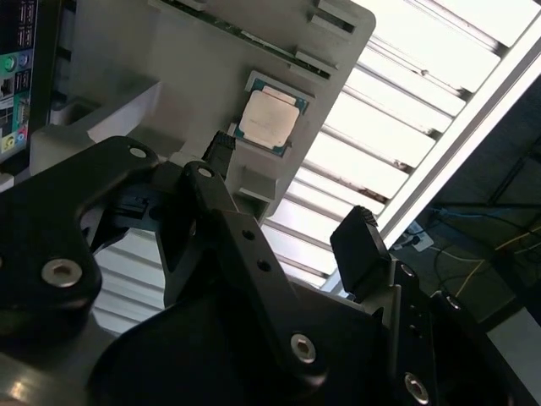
Work out how far the point at x=467, y=164 is from the camera's viewpoint. Use a full sentence. -> From where the picture was taken, the point at x=467, y=164 is about 118.9 centimetres away.
How much distance separates the camera from the point at x=520, y=15? Use a full sentence. -> The distance between the lens and the point at x=520, y=15 is 25.3 centimetres.
Tell me the depth offset from the point at x=80, y=172 to the point at x=263, y=213. Use a full sentence. -> The difference in camera distance, the point at x=263, y=213 minus the point at x=80, y=172, is 22.2 centimetres.
Okay, the point at x=325, y=36 versus the point at x=130, y=244: which one's closer to the camera? Use a full sentence. -> From the camera's viewpoint, the closer of the point at x=325, y=36 and the point at x=130, y=244 is the point at x=325, y=36.
